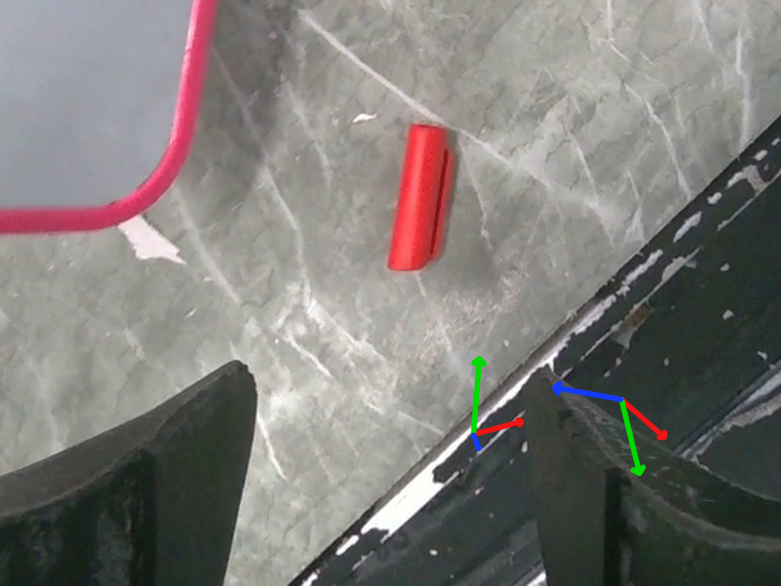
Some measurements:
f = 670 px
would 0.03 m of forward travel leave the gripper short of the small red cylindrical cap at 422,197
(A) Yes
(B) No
A
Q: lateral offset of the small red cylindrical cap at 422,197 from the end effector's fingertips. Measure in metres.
0.007 m right
